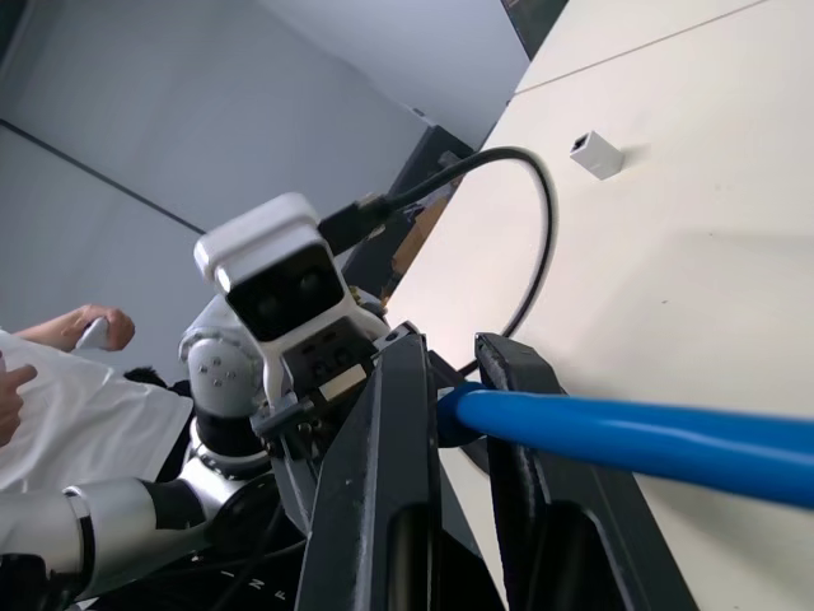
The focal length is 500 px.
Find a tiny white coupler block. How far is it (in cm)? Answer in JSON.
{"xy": [592, 152], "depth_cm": 36.5}
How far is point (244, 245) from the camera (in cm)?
17.3
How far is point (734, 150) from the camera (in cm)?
27.4
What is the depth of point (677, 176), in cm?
30.7
